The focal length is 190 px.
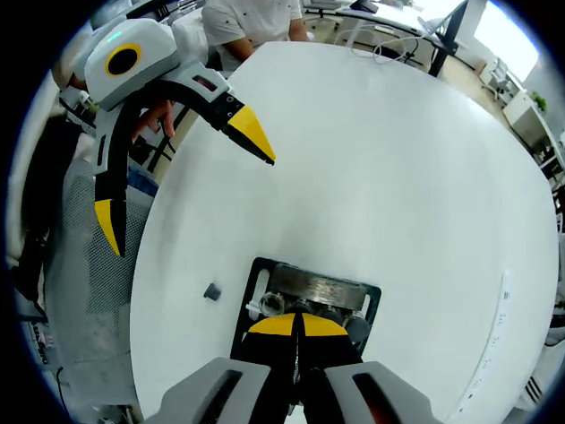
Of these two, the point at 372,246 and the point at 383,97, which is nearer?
the point at 372,246

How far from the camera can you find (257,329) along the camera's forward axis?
0.079 meters

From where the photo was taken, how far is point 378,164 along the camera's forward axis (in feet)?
0.694

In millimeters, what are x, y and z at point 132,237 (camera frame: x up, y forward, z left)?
(-36, 232, 240)

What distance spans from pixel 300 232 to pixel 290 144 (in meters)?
0.114

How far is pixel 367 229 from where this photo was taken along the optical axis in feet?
0.623

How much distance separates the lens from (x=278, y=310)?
0.132m

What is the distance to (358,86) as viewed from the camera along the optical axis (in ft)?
0.861

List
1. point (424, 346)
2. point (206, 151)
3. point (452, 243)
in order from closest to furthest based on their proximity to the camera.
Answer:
point (424, 346) → point (452, 243) → point (206, 151)

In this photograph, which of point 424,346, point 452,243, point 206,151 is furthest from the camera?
point 206,151

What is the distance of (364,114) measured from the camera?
24.0 cm

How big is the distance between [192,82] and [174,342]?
0.286 meters

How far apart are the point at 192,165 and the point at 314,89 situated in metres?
0.227

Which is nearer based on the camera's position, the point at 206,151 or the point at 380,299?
the point at 380,299

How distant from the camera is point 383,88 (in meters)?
0.259

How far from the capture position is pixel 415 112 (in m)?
0.236

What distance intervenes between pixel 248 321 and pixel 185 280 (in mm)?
90

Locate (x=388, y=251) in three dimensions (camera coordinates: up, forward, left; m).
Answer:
(-0.042, 0.179, -0.114)

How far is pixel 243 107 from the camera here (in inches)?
4.93

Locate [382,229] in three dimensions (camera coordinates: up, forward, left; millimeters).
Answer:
(-18, 188, -110)

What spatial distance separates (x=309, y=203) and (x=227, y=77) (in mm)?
702

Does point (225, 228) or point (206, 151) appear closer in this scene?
point (225, 228)

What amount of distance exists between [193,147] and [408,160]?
30.8 centimetres
